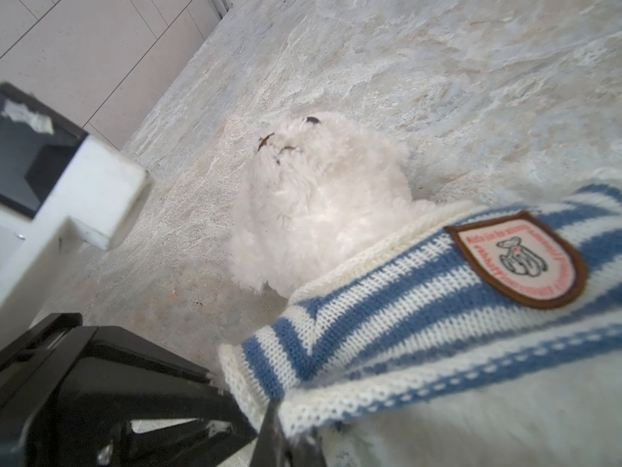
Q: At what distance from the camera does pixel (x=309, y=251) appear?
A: 5.5 in
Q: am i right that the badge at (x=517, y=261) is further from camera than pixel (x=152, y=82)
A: no
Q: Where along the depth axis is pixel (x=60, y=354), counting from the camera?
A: 3.6 in
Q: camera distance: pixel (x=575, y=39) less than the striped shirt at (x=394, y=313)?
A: no
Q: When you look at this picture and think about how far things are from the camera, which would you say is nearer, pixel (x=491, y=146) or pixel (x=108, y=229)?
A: pixel (x=108, y=229)
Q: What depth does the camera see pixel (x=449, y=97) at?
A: 10.7 in
